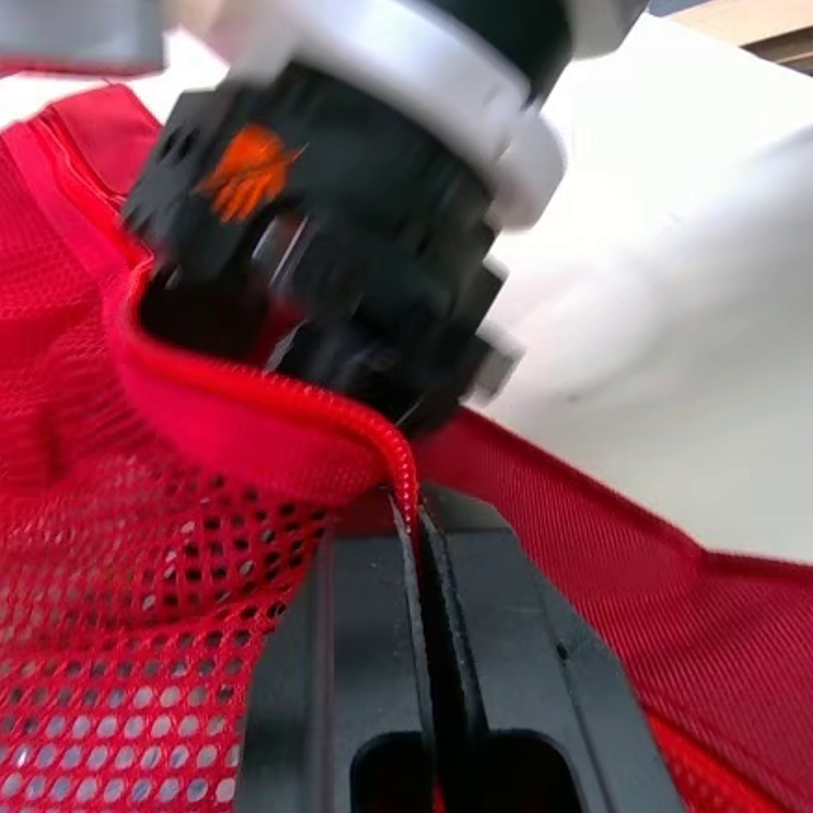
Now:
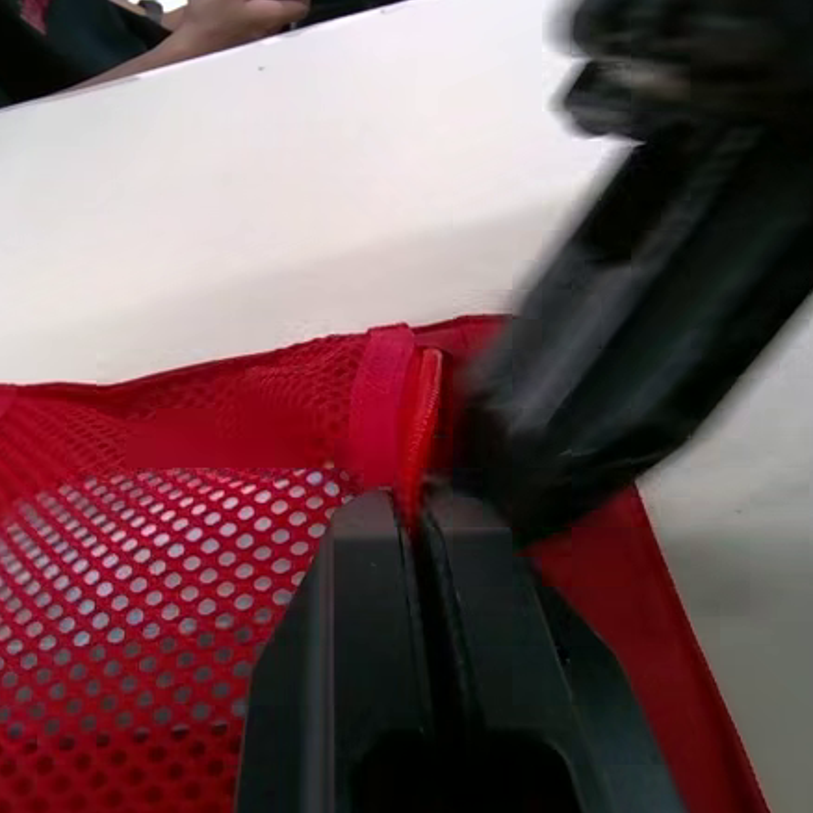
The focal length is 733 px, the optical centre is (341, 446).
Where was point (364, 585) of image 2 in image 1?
on the gripper
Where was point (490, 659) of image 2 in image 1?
on the gripper
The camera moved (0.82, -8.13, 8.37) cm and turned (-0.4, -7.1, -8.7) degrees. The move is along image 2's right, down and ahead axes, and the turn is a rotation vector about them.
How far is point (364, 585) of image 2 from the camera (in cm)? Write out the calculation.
Match in image 1: it moves with the camera, so can't triangulate
Estimated depth ≈ 6.9 cm
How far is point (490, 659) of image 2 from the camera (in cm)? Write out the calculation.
Match in image 1: it moves with the camera, so can't triangulate
Estimated depth ≈ 6.1 cm
